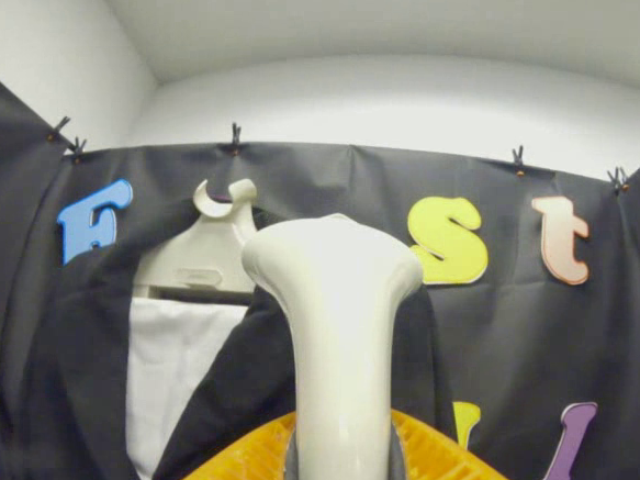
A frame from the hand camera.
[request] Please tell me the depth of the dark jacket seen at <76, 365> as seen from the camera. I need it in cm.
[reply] 21.8 centimeters
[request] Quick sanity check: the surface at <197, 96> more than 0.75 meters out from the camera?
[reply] yes
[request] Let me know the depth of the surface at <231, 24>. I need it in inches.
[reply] 58.4 inches
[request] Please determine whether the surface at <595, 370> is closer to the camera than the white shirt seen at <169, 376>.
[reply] no
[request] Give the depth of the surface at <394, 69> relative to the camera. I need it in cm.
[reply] 156.7 centimeters
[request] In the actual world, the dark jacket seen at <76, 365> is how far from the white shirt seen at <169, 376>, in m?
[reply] 0.088 meters
